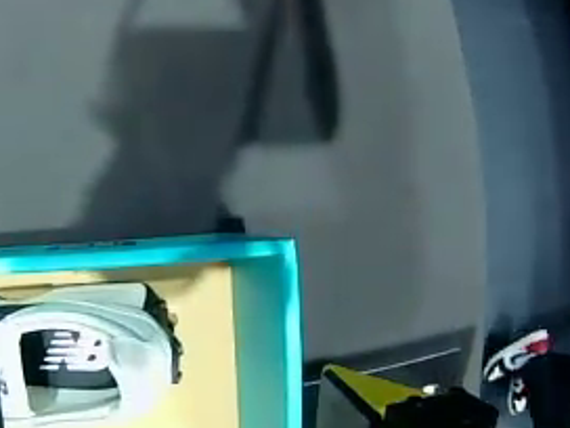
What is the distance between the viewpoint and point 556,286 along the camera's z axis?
49.8 centimetres

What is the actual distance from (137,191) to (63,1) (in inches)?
7.18

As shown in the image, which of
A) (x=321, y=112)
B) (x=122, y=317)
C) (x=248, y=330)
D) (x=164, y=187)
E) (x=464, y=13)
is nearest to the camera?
(x=122, y=317)

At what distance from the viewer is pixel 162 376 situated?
0.251m

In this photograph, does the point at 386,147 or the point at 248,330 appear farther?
the point at 386,147

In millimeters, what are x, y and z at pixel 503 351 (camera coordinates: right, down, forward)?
(267, 156, 463)

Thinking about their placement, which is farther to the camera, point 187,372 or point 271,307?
point 187,372

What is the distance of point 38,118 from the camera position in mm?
310

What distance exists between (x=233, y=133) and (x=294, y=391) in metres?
0.214

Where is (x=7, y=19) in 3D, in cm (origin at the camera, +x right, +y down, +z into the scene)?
(-22.9, -17.1, 30.0)

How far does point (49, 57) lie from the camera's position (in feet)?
1.026

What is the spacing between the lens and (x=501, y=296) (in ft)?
1.509

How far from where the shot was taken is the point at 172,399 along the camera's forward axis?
1.111ft

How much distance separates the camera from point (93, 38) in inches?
12.78

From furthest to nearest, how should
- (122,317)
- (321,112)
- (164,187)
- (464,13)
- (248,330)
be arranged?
(464,13) → (321,112) → (164,187) → (248,330) → (122,317)

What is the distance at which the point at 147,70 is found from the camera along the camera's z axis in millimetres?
339

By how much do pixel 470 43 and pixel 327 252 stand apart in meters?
0.296

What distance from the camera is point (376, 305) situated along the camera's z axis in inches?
15.85

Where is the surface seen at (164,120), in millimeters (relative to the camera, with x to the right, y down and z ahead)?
(-96, -76, 343)

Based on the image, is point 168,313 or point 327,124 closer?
point 168,313

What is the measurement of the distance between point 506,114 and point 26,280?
520 mm

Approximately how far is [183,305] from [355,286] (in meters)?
0.154

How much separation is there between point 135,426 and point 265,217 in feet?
0.687
